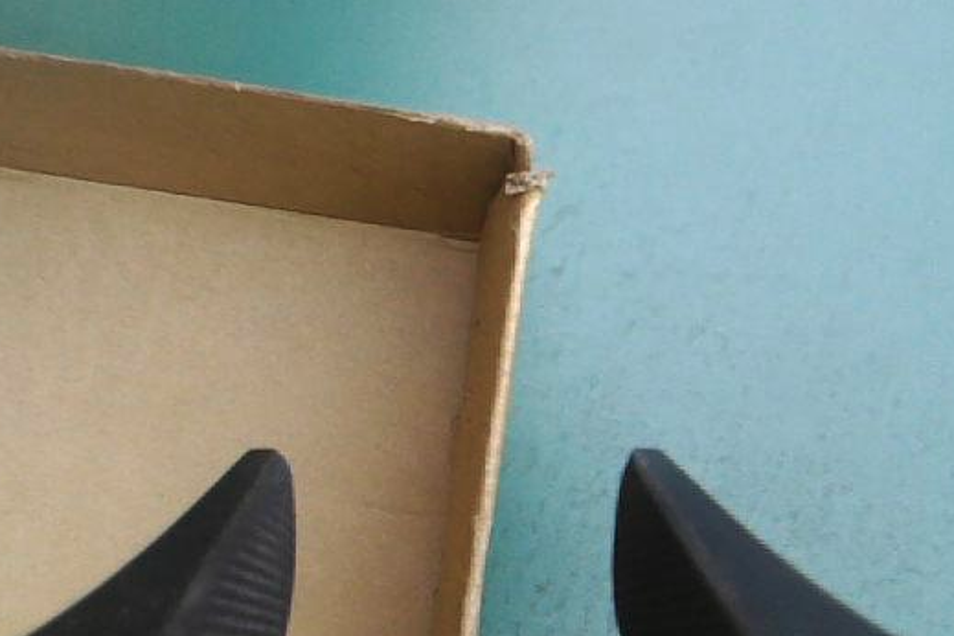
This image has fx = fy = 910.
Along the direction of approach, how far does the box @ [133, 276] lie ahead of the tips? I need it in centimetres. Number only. 18.8
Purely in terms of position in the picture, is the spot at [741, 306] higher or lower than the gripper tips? Higher.
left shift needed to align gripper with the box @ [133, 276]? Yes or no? Yes.
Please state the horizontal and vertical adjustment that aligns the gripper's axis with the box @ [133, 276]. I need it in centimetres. left: 10.7, then down: 3.7
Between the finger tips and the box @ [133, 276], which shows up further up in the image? The box @ [133, 276].
